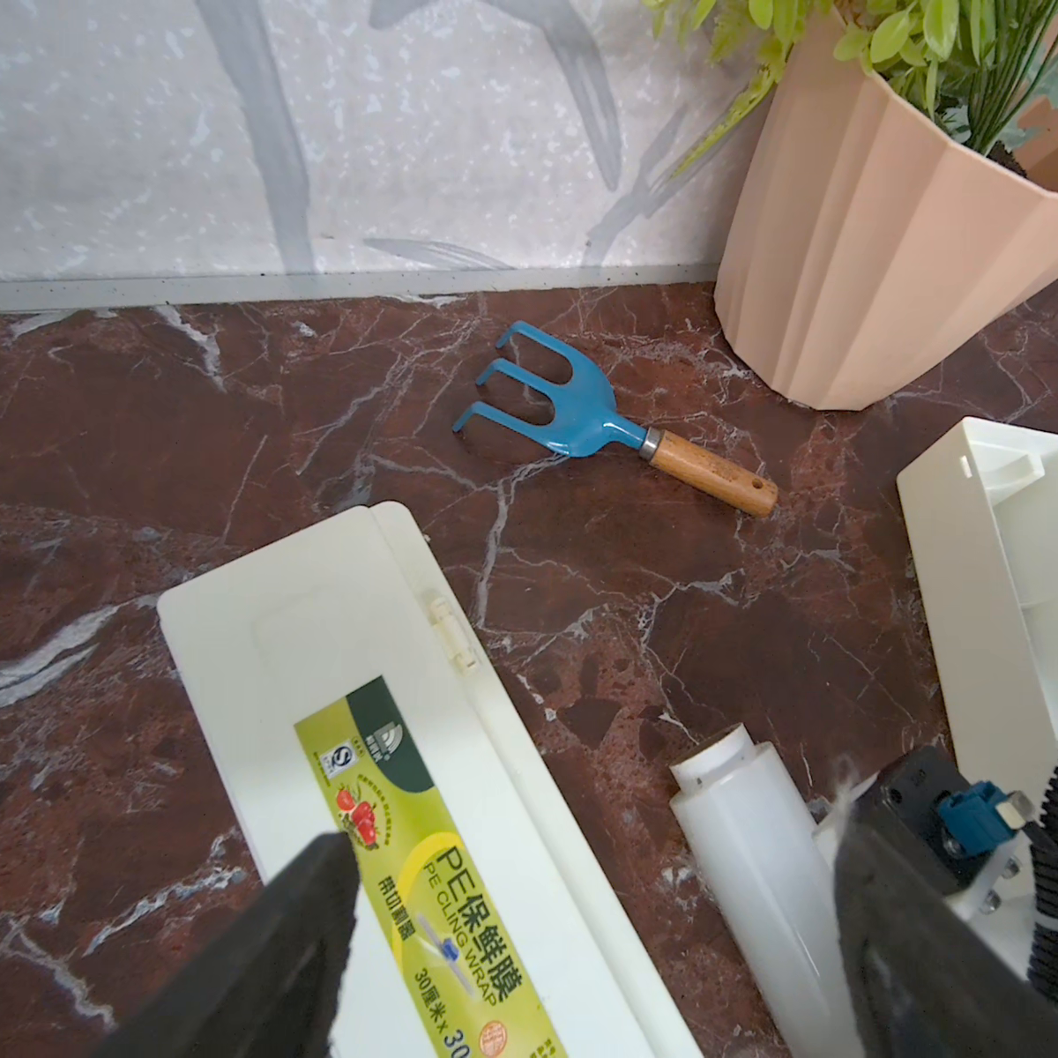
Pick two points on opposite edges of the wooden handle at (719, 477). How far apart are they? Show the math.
True size: about 7.8 cm
Opposite edges: (657, 447), (774, 504)
Size in pixels = sqrt((774 - 657)^2 + (504 - 447)^2) = 130 px
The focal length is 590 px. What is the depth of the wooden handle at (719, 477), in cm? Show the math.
Depth = focal length * true size / size in pixels = 590 * 7.8 / 130 = 35.4 cm
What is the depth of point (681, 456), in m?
0.355
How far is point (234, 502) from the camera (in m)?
0.303
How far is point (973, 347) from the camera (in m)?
0.500
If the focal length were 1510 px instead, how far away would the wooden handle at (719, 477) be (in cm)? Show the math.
Depth = focal length * true size / size in pixels = 1510 * 7.8 / 130 = 90.6 cm
